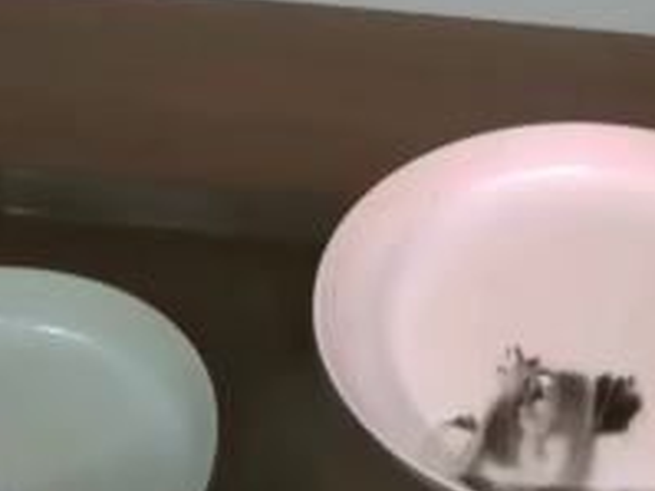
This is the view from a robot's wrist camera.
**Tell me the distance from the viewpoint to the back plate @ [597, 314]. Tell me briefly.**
Looking through the camera, the back plate @ [597, 314] is about 14.5 in away.

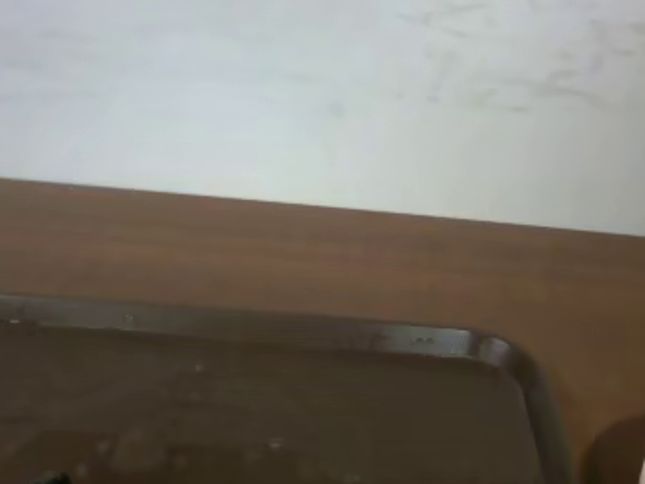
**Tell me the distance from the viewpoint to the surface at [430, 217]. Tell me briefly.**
Looking through the camera, the surface at [430, 217] is about 24.3 in away.

